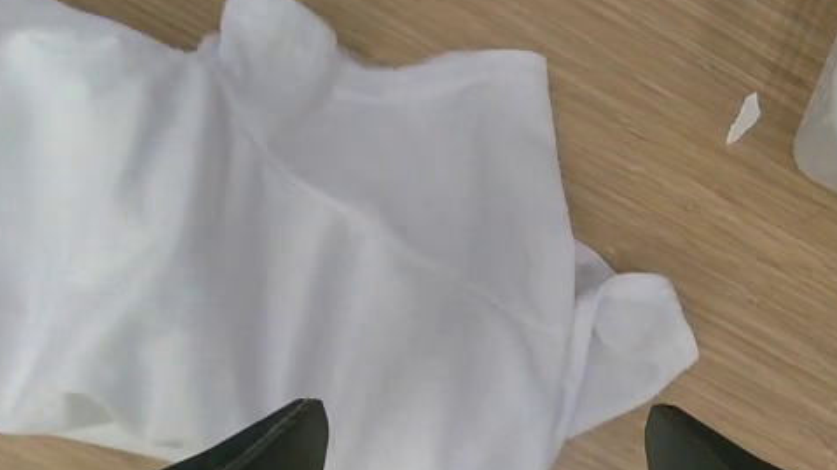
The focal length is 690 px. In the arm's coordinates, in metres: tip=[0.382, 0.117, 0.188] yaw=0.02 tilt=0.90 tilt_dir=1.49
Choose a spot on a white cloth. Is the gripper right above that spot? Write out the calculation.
White cloth: pixel (186, 241)
Spot straight below the gripper: (446, 387)
Error right in the image: about -0.095 m
Error up in the image: about 0.054 m
Image right, in the arm's axes = (cos(yaw), sin(yaw)) = (cos(0.02), sin(0.02)) = (1.000, 0.020)
Image up, in the arm's axes = (-sin(yaw), cos(yaw)) = (-0.020, 1.000)
Move = error right * image right + error up * image up = -0.095 * (1.000, 0.020) + 0.054 * (-0.020, 1.000) = (-0.096, 0.052) m
New position = tip + move = (0.382, 0.117) + (-0.096, 0.052) = (0.286, 0.169) m
Length of the move = sqrt((-0.096)^2 + 0.052^2) = 0.109 m
Lined up (within 0.02 m)? 0.109 >= 0.02, so no
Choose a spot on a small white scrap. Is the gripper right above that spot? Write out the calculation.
Small white scrap: pixel (748, 114)
Spot straight below the gripper: (446, 387)
Error right in the image: about 0.150 m
Error up in the image: about 0.133 m
Image right, in the arm's axes = (cos(yaw), sin(yaw)) = (cos(0.02), sin(0.02)) = (1.000, 0.020)
Image up, in the arm's axes = (-sin(yaw), cos(yaw)) = (-0.020, 1.000)
Move = error right * image right + error up * image up = 0.150 * (1.000, 0.020) + 0.133 * (-0.020, 1.000) = (0.147, 0.136) m
New position = tip + move = (0.382, 0.117) + (0.147, 0.136) = (0.529, 0.253) m
Length of the move = sqrt(0.147^2 + 0.136^2) = 0.200 m
Lined up (within 0.02 m)? 0.200 >= 0.02, so no
